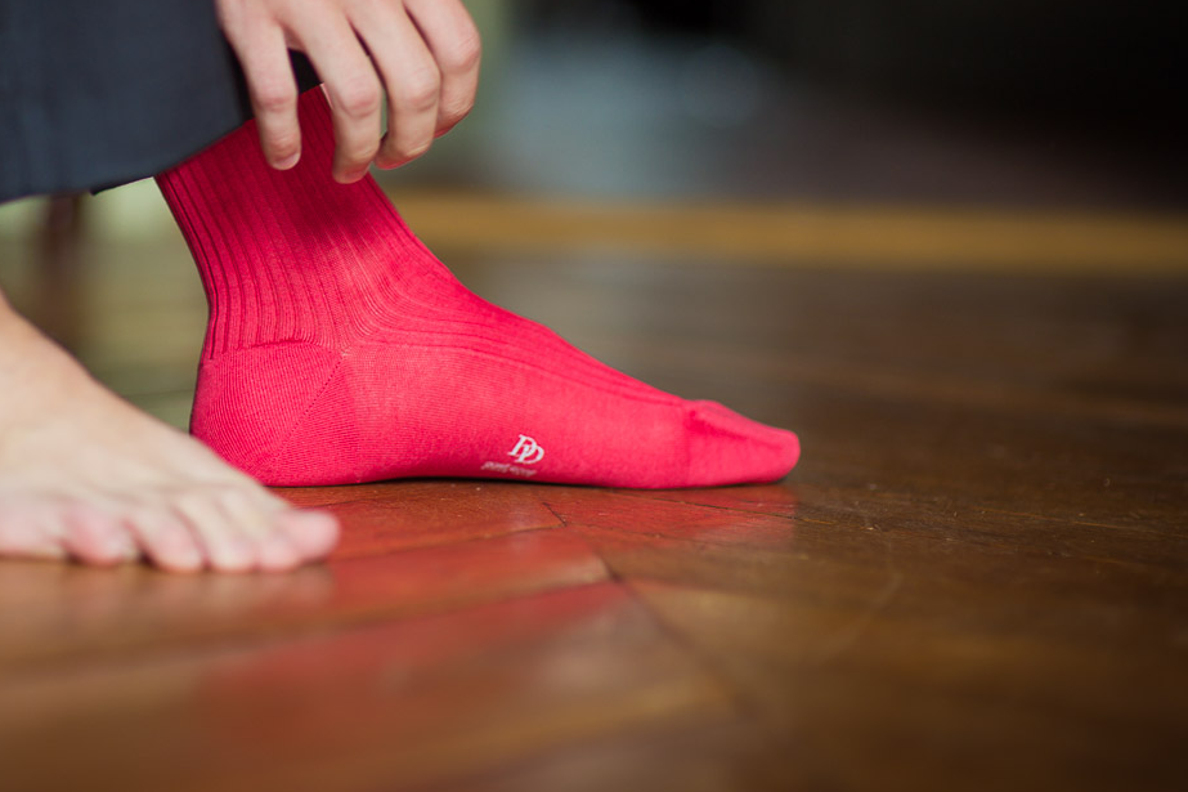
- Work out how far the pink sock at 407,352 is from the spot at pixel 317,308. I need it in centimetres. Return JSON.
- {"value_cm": 4.2}
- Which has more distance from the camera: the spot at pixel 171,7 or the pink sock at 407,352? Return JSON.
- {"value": "pink sock at 407,352"}
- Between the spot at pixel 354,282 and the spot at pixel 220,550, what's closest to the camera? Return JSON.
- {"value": "spot at pixel 220,550"}
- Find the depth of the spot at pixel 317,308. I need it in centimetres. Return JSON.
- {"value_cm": 81.3}
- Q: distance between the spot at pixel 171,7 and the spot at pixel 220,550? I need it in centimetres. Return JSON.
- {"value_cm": 18.0}
